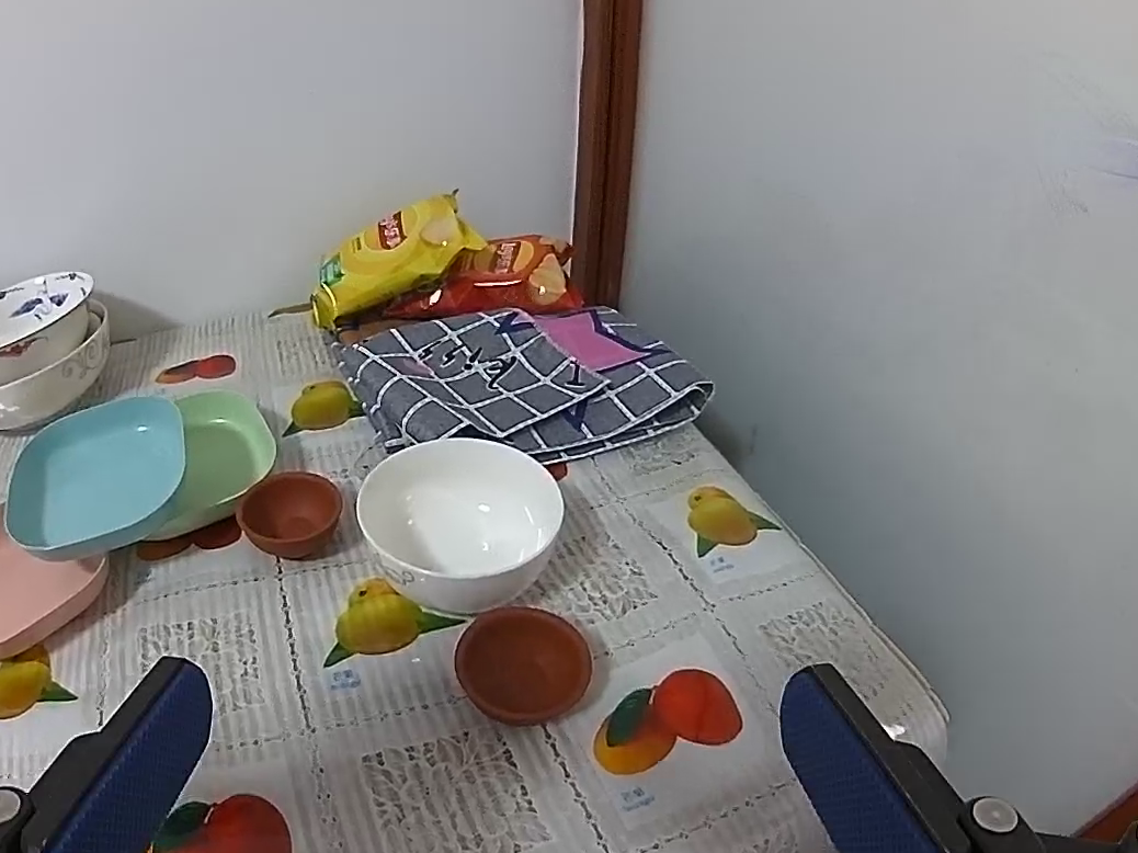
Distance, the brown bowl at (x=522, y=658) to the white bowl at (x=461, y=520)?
Approx. 11.6 cm.
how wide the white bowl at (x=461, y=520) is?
Approx. 11.8 cm.
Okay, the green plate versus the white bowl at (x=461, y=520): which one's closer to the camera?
The white bowl.
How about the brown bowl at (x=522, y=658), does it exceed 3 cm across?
Yes.
